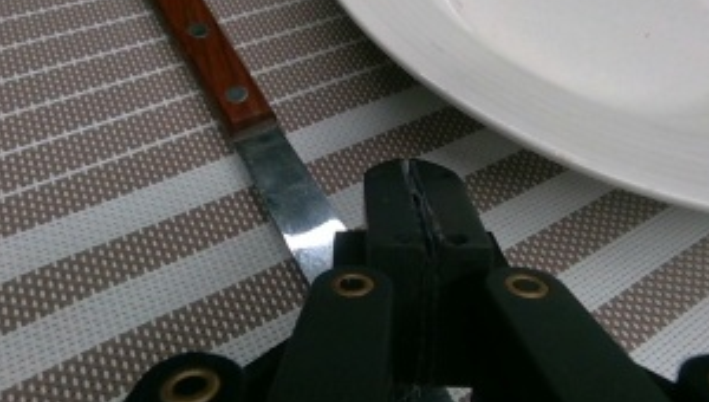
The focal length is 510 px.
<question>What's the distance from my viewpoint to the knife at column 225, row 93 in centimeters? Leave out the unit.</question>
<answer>13</answer>
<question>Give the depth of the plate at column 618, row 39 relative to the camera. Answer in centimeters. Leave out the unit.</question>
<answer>16</answer>
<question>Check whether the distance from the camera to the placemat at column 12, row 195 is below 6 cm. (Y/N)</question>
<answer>N</answer>
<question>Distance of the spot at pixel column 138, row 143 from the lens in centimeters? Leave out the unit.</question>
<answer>13</answer>
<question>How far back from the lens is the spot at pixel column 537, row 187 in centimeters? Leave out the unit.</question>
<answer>14</answer>
